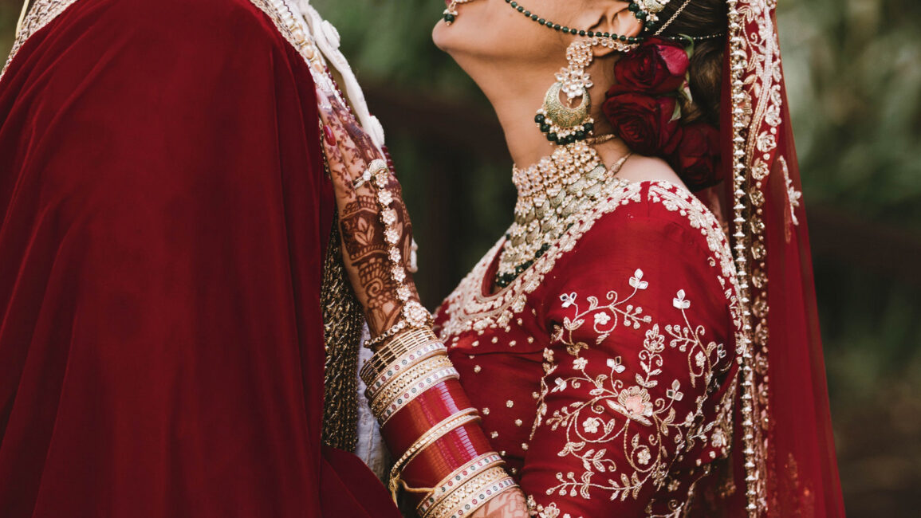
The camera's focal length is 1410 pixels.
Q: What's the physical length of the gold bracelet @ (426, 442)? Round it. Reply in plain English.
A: Measured end to end, the gold bracelet @ (426, 442) is approximately 7 centimetres.
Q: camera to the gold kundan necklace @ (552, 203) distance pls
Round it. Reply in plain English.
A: The gold kundan necklace @ (552, 203) appears at a camera distance of 101 centimetres.
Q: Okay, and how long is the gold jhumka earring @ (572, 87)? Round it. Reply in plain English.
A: Judging from the image, the gold jhumka earring @ (572, 87) is about 8 centimetres long.
